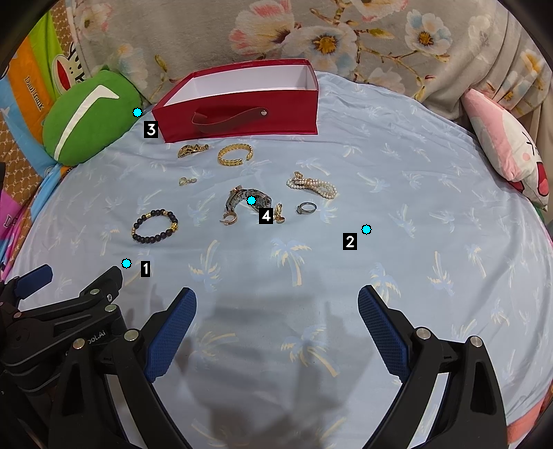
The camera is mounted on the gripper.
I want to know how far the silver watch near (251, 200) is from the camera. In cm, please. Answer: 27
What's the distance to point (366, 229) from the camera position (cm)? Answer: 24
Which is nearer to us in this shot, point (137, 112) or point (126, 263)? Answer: point (126, 263)
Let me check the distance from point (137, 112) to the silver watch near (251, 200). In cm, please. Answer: 58
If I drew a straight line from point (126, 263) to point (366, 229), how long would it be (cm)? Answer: 30
